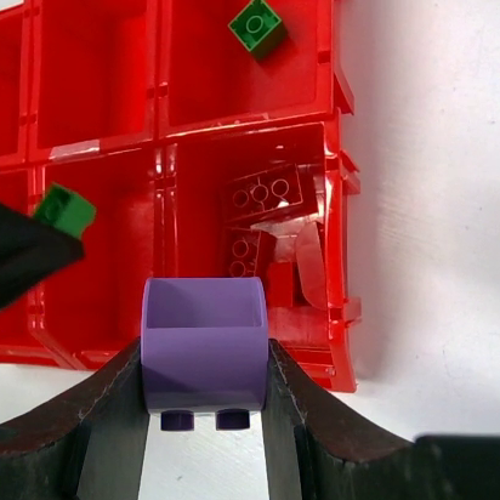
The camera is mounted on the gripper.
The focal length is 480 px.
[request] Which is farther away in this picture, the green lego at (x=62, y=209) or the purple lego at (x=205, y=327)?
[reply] The green lego is the more distant one.
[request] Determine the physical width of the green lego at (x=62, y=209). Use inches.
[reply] Approximately 1.4 in.
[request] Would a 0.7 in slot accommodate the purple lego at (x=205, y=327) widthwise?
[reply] no
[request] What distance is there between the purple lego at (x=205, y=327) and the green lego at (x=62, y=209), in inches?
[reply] About 7.8 in.
